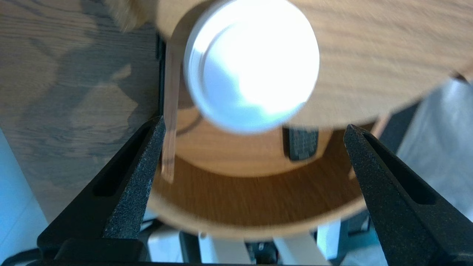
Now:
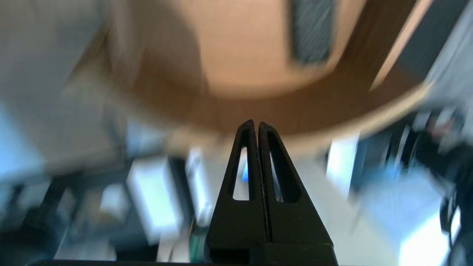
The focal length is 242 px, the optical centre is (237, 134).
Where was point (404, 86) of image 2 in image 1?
hidden
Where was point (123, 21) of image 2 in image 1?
[172, 152]
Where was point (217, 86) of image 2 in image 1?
[229, 179]
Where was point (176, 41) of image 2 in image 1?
[200, 148]
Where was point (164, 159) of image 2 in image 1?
[178, 237]
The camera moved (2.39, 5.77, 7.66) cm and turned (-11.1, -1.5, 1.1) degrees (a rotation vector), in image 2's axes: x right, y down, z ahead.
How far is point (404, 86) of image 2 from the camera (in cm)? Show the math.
In image 1: hidden, so can't triangulate
Estimated depth: about 25.4 cm
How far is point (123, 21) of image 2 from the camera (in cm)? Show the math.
In image 1: (172, 152)
Lens distortion: small
Without the rotation = (172, 152) rotated by (11.1, 1.5, -1.1) degrees = (178, 106)
Disparity in y = 106 - 21 = 85 px
Pixels from centre = 106 - 134 = -28 px
Depth = (focal length * move down - pixels from centre * move ahead) / disparity = (242 * 5.77 - (-28) * 7.66) / 85 = (1396.34 - (-214.48)) / 85 = 1610.82 / 85 = 19.0 cm
